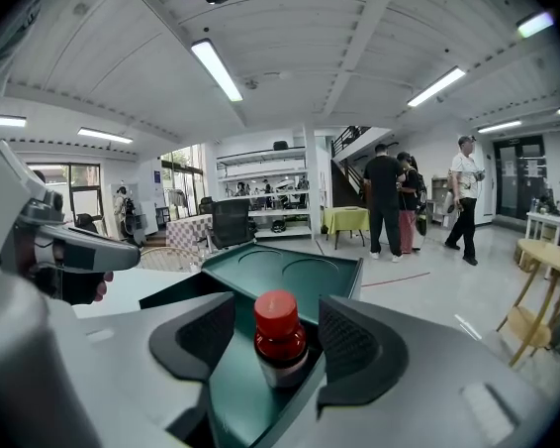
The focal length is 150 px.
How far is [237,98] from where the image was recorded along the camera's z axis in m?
1.818

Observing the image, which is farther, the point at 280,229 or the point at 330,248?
the point at 280,229

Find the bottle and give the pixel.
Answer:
(278,338)

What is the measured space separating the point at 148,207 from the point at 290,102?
4.951 metres

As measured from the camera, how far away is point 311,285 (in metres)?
0.182

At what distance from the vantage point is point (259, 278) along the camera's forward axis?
0.212 m

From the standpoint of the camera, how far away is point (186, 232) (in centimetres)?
180.4

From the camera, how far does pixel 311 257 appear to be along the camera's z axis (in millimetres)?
254

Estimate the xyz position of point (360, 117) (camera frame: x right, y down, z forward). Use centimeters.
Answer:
(201.2, -261.7, 298.2)

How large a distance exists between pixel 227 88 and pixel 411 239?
3.459 meters

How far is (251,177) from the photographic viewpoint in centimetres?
303.2

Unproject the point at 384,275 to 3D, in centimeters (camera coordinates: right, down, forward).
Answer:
(126.1, 61.2, 155.0)

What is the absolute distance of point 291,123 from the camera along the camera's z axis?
10.264 ft

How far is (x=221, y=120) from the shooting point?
2938mm

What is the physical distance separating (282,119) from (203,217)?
288.9 cm

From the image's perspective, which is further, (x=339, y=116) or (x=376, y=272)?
(x=339, y=116)

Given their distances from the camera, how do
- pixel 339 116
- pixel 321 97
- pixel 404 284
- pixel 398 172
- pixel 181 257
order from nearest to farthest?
pixel 404 284 → pixel 398 172 → pixel 181 257 → pixel 321 97 → pixel 339 116

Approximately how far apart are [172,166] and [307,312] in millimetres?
6733
